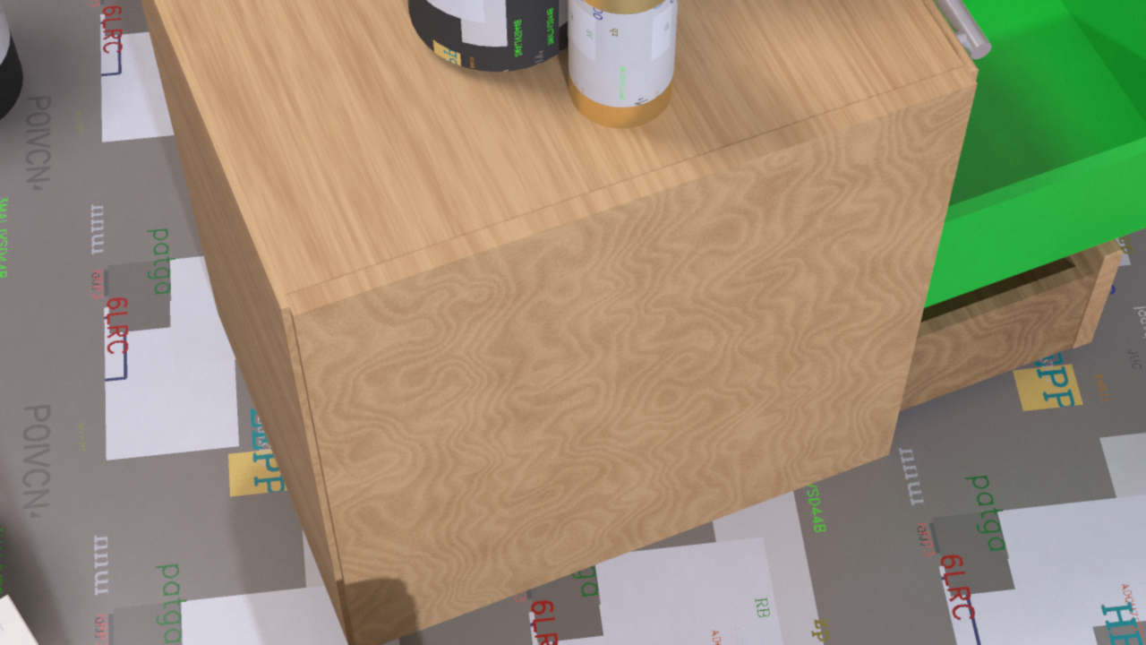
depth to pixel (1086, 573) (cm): 123
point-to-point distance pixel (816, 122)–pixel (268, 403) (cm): 35
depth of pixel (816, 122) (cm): 98
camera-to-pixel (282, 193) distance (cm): 96
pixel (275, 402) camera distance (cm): 113
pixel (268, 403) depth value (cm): 118
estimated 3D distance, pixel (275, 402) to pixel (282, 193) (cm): 19
